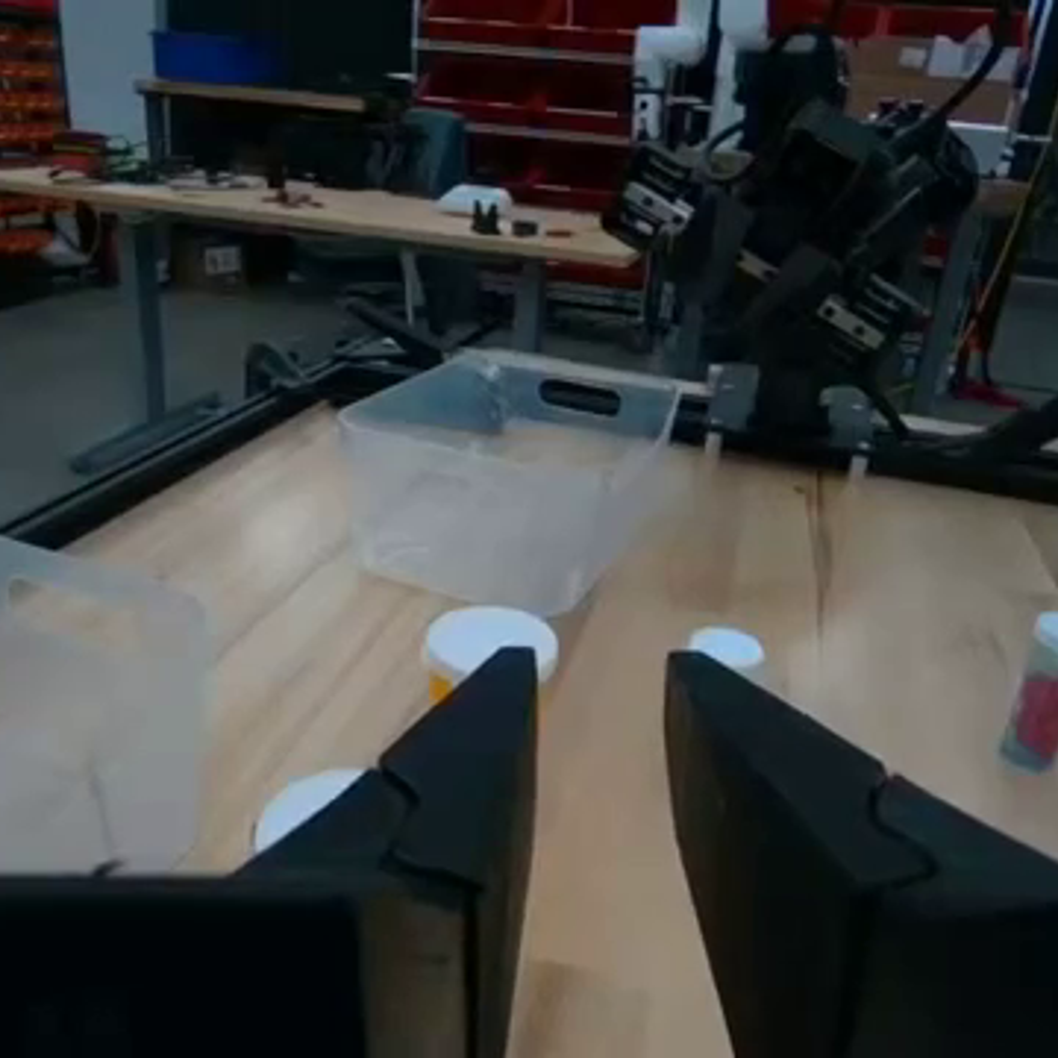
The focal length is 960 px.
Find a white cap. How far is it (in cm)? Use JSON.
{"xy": [474, 630], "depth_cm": 32.8}
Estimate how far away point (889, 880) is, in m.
0.06
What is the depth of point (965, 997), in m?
0.05
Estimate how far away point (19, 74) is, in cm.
401.2
